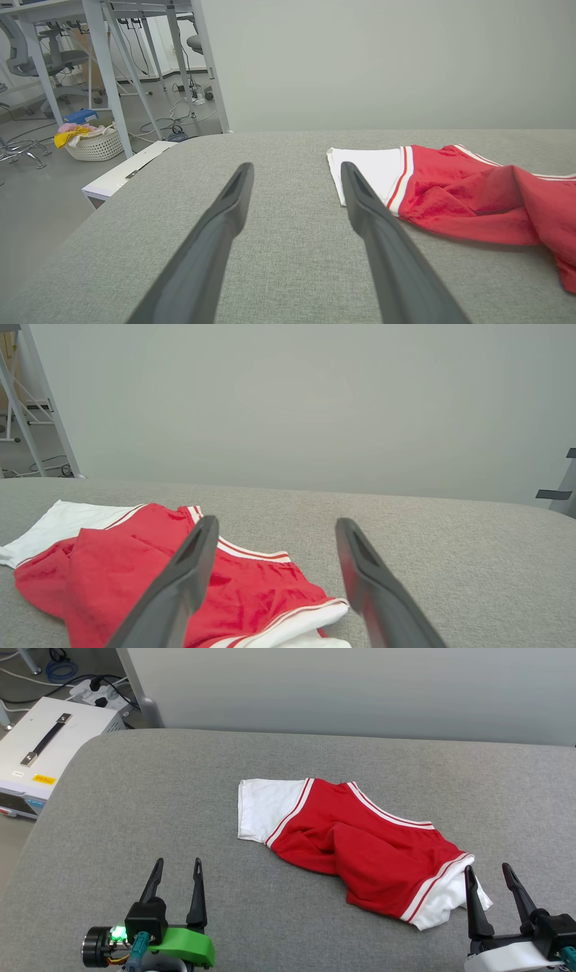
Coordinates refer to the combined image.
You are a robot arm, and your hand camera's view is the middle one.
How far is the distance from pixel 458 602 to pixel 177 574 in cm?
26.8

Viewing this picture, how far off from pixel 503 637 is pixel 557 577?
4.90 inches

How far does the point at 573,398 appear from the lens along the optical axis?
1.829ft

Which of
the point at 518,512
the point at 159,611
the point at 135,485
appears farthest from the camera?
the point at 135,485

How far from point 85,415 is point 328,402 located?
608 millimetres

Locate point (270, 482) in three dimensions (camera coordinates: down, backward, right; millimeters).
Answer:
(-8, -721, -43)

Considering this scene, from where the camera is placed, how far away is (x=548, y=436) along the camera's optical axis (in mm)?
592

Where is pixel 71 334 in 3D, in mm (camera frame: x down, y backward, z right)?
(-343, -626, -484)

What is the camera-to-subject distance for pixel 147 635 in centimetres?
6.3

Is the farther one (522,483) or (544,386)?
(522,483)

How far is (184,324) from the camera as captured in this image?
0.587 m

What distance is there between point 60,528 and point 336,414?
517mm

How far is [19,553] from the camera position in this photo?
11.55 inches

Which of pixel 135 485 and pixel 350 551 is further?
pixel 135 485

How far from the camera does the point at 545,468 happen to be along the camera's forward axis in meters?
0.618

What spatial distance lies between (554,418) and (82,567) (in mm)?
772

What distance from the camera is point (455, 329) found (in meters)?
0.534

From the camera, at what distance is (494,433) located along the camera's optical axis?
23.67 inches

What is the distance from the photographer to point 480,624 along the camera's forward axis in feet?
0.800

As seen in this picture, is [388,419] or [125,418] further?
[125,418]

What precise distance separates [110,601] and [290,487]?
55.1 cm

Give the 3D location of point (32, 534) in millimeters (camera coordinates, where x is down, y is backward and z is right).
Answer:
(58, -330, -312)

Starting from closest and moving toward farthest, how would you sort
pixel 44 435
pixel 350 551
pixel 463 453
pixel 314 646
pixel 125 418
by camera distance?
1. pixel 350 551
2. pixel 314 646
3. pixel 463 453
4. pixel 125 418
5. pixel 44 435
